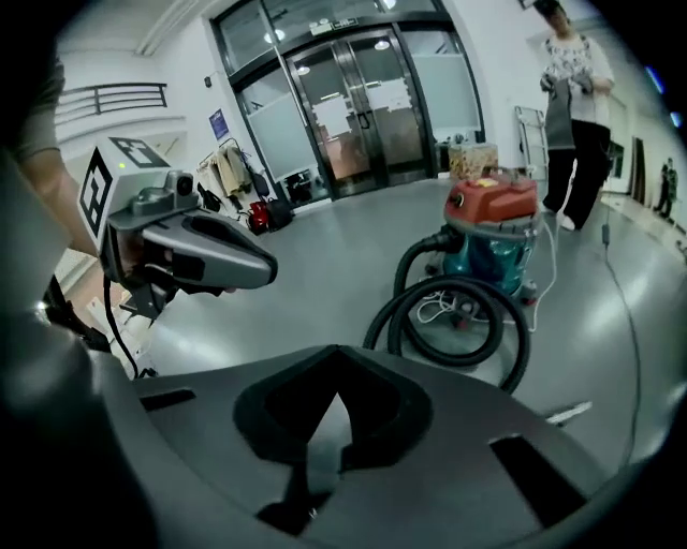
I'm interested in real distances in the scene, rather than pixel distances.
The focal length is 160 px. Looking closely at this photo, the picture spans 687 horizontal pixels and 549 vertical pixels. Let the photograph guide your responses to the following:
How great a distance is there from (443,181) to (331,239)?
1.941 metres

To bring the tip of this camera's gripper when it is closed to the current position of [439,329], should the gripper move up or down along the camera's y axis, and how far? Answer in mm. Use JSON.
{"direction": "down", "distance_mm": 166}

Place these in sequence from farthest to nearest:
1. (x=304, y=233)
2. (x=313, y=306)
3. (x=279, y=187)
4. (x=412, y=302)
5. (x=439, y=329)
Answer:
(x=279, y=187)
(x=304, y=233)
(x=313, y=306)
(x=439, y=329)
(x=412, y=302)

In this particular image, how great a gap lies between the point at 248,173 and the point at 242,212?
728 mm

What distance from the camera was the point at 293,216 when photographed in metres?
2.727

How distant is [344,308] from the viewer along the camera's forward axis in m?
0.730

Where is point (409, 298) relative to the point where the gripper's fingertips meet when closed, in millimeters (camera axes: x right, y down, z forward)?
(198, 29, 306)

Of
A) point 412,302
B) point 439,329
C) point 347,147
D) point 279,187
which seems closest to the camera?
point 412,302

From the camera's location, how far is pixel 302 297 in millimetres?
885

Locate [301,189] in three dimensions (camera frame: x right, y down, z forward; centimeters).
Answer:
(-66.1, -139.6, 266.5)

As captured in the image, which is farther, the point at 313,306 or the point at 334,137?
the point at 334,137

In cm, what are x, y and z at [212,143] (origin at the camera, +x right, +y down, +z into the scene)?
(-208.6, -206.6, 185.4)

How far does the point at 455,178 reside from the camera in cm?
186.5

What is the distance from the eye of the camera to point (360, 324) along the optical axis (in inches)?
24.95

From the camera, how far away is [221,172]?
5.847 ft

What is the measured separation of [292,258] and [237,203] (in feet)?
6.719

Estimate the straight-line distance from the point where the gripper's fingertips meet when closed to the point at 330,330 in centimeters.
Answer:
58.3

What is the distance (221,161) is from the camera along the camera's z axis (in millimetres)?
1742

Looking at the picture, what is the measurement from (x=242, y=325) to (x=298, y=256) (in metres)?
0.694

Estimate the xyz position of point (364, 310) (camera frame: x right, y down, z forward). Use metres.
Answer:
(0.112, 0.183, 0.686)

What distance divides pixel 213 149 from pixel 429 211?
3300mm

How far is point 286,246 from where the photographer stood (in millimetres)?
1646

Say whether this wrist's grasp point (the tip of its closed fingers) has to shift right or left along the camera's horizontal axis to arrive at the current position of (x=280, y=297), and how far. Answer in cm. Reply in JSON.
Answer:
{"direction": "left", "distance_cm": 34.3}

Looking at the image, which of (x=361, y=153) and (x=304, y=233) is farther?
(x=361, y=153)

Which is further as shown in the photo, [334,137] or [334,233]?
[334,137]

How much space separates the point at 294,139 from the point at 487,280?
2.956 m

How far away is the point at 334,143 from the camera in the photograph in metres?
2.110
